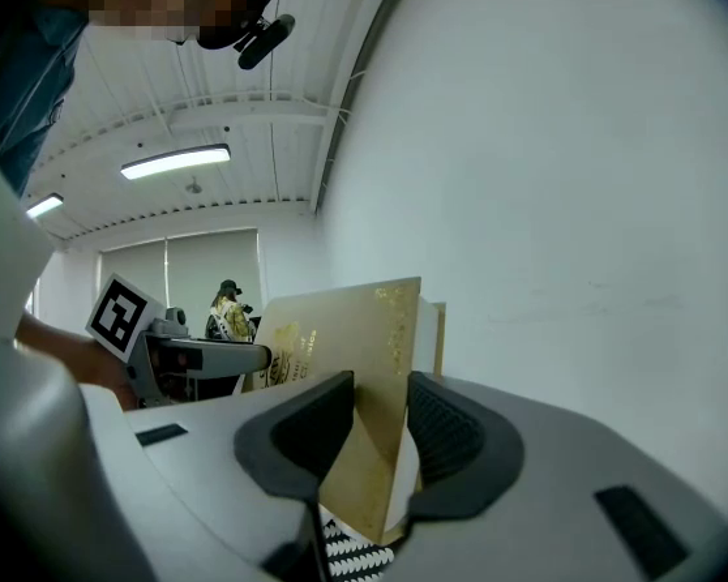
Distance of point <260, 302> from the lens? Reply in plain English.
Answer:
Point <260, 302> has a depth from the camera of 3.05 meters.
Tell me which of point <299, 265> and point <555, 337> sits nearer to the lens. Reply in plain English.
Answer:
Looking at point <299, 265> and point <555, 337>, what sits nearer the lens is point <555, 337>.
camera to point <341, 158> distance pls
Reply in plain English.
Answer:
From the lens, point <341, 158> is about 1.72 meters away.
How far is point <260, 302> located from point <555, 337>? Reply in plain English.
Answer:
The distance separating point <260, 302> and point <555, 337> is roughly 3.44 meters.
